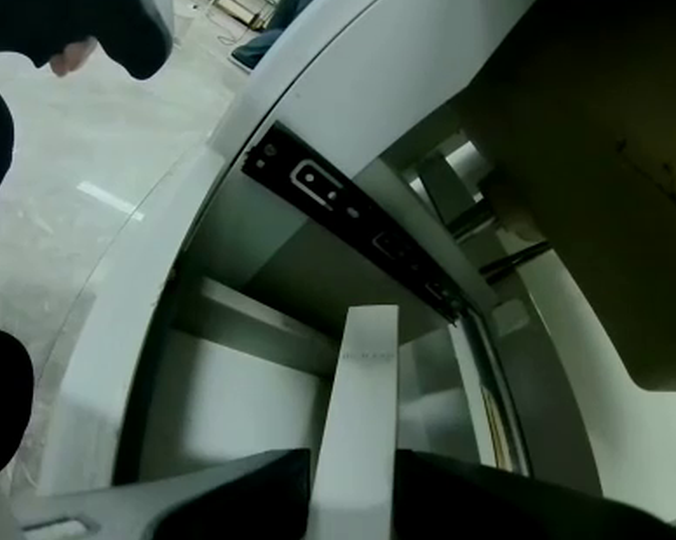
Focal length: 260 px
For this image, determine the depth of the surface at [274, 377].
Depth: 217 mm.
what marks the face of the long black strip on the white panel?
It has pale rounded outlines and small holes or dots along it.
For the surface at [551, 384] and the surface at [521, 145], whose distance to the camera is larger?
That's the surface at [551, 384].
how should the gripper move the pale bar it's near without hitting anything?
Slowly, keeping clear of the panel edges
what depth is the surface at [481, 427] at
Looks like 367 mm.
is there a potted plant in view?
No, no plant visible
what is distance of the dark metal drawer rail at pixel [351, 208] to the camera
It's about 148 mm away.
